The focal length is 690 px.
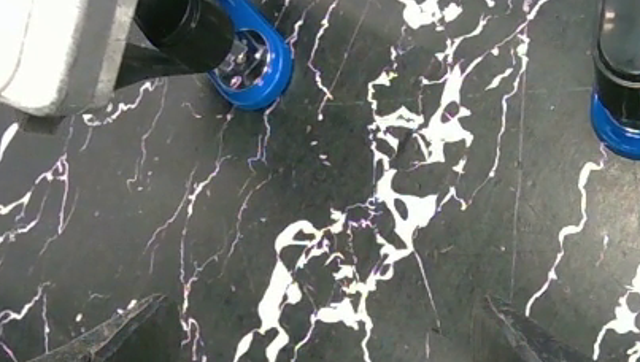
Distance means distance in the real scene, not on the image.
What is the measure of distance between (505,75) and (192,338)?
0.178 meters

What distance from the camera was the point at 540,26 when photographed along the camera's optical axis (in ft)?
0.865

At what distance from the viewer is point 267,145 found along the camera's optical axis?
0.312 m

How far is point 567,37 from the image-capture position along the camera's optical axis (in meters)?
0.258

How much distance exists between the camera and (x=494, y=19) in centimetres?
27.3

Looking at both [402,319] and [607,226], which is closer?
[607,226]

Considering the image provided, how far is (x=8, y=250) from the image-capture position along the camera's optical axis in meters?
0.378

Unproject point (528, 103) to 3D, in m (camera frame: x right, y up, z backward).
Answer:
(0.079, 0.029, -0.260)

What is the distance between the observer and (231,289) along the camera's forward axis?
0.308m

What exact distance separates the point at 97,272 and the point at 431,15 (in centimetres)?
20.2

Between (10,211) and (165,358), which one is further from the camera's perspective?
(10,211)

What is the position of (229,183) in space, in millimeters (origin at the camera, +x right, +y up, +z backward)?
(-41, -1, -318)

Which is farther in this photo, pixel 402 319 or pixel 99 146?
pixel 99 146

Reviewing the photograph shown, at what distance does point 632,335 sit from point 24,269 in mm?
300

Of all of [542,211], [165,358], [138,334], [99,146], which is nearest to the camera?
[138,334]

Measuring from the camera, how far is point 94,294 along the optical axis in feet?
1.133

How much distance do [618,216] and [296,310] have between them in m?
0.134

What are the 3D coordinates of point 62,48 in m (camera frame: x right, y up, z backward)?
(-0.055, 0.028, -0.152)

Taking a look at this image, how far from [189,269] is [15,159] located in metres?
0.136

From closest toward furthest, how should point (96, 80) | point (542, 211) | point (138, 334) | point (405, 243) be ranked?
point (138, 334) → point (96, 80) → point (542, 211) → point (405, 243)

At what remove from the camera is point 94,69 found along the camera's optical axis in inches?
6.50

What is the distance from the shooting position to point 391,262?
275 millimetres

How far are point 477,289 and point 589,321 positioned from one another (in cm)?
4.2
